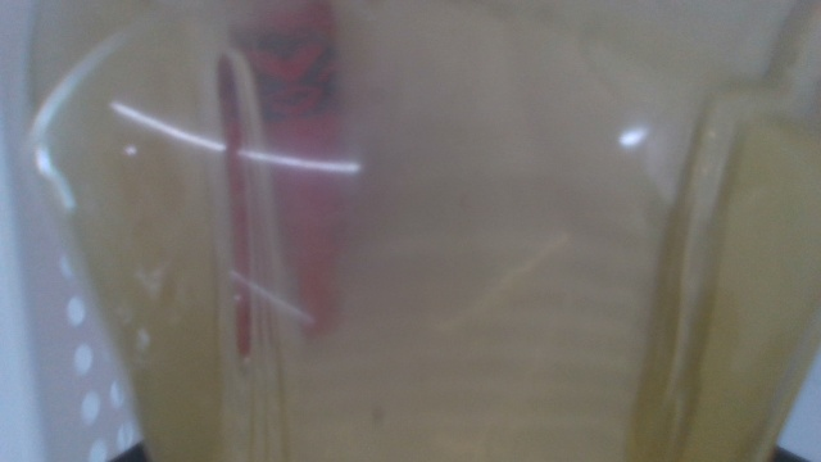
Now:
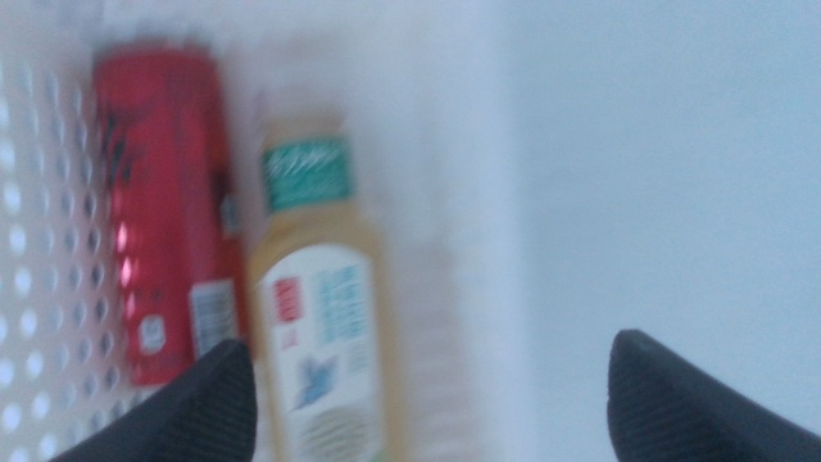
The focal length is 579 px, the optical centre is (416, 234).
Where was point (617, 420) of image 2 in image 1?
on the gripper
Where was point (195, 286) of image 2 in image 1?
moved
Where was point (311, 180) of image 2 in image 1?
moved
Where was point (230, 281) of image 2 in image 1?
moved
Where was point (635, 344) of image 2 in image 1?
on the gripper
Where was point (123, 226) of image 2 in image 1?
moved
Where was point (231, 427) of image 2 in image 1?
on the gripper
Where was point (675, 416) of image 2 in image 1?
on the gripper
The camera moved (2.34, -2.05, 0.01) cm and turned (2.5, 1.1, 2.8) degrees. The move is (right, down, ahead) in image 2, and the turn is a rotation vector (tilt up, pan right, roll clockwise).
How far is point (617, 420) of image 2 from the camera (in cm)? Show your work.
In image 1: it moves with the camera, so can't triangulate
Estimated depth: about 11.4 cm
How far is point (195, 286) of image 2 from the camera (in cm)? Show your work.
In image 1: it moved, so can't triangulate
Estimated depth: about 24.6 cm
